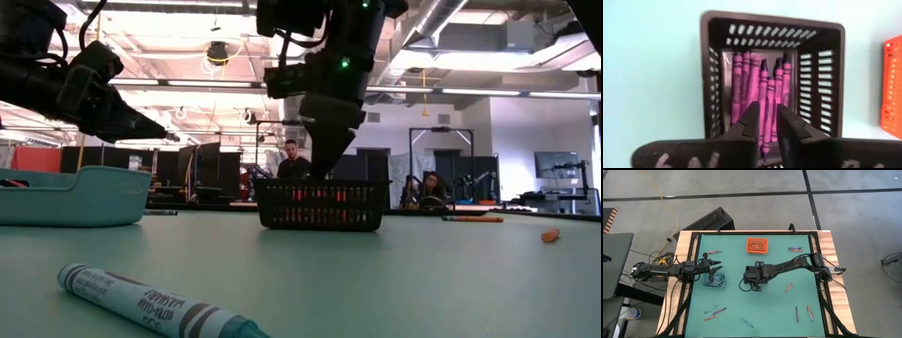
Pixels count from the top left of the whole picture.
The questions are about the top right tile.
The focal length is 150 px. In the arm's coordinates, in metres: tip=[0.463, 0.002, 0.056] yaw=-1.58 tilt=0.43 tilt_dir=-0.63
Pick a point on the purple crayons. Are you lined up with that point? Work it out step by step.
Purple crayons: pixel (743, 88)
Going straight down, the gripper lands at: (751, 101)
Error right in the picture ~ -0.012 m
Error up in the picture ~ 0.014 m
Picture right, in the arm's axes = (cos(yaw), sin(yaw)) = (cos(-1.58), sin(-1.58)) = (-0.009, -1.000)
Picture up, in the arm's axes = (-sin(yaw), cos(yaw)) = (1.000, -0.009)
Move = error right * picture right + error up * picture up = -0.012 * (-0.009, -1.000) + 0.014 * (1.000, -0.009) = (0.014, 0.012) m
Goal = tip + move = (0.463, 0.002) + (0.014, 0.012) = (0.477, 0.014) m
Distance to move = sqrt(0.014**2 + 0.012**2) = 0.018 m
Lined up (within 0.02 m)? 0.018 < 0.02, so yes
